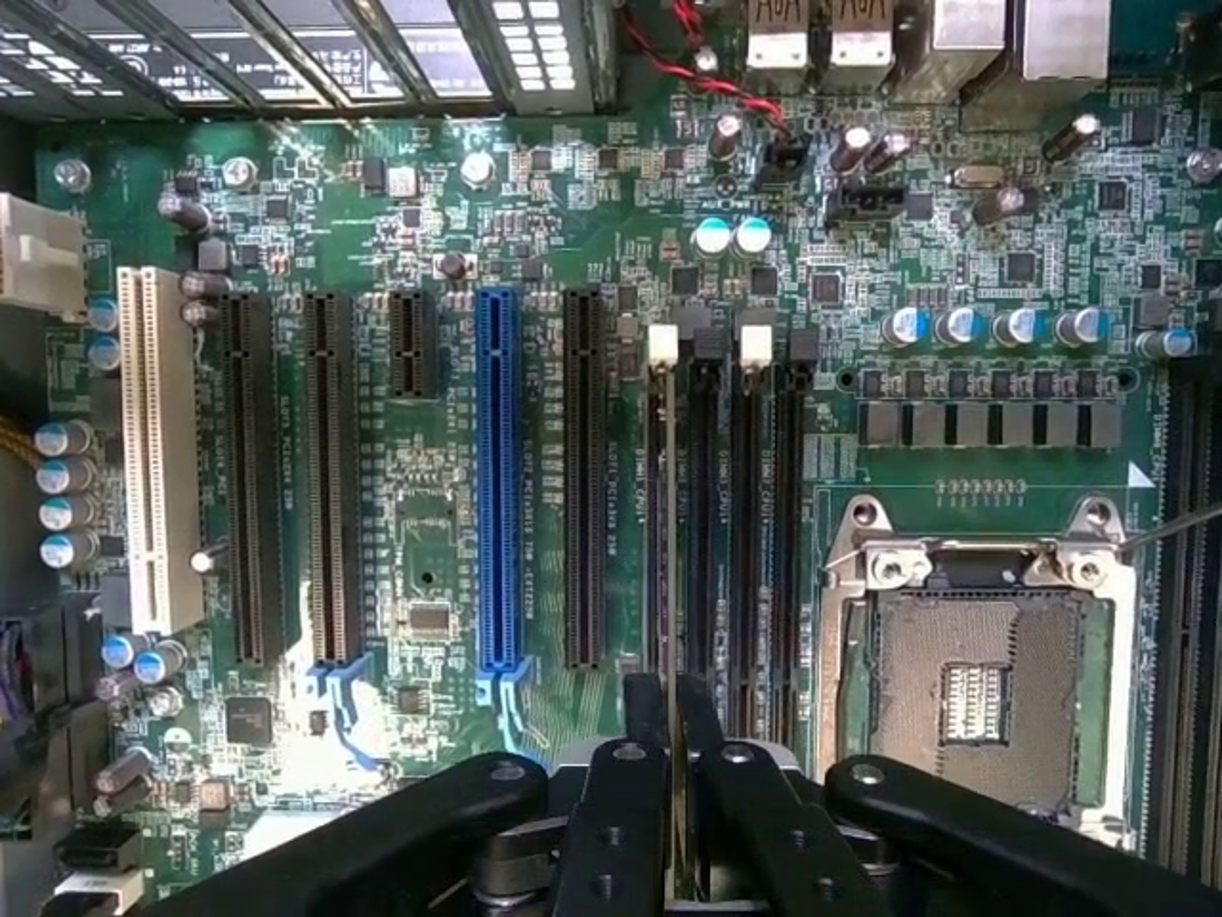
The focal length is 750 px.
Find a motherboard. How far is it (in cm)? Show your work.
Pixel: (482, 421)
Edges: (44, 508), (1165, 455)
Apparent span = sqrt((1165 - 44)^2 + (508 - 455)^2) = 1122 px
Actual span ≈ 27.2 cm
Distance = focal length * actual span / apparent span = 750 * 27.2 / 1122 = 18.2 cm
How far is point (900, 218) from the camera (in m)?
0.18
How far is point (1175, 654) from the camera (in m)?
0.18
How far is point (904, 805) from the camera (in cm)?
9.2
